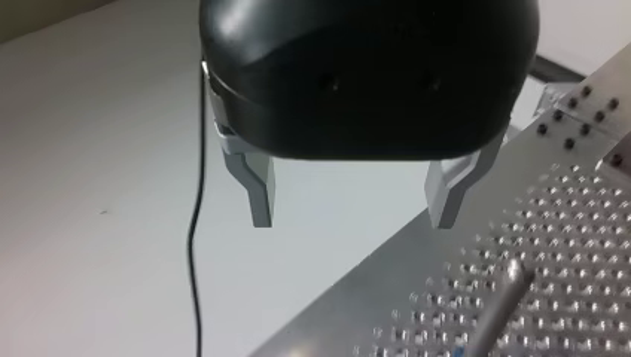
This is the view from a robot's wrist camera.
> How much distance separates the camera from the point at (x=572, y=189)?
410 millimetres.
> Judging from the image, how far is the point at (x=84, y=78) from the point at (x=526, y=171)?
1614 millimetres.
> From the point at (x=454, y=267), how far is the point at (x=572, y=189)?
144 millimetres.
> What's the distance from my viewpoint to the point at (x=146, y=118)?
1461 millimetres.
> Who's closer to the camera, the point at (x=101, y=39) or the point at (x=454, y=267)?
The point at (x=454, y=267).
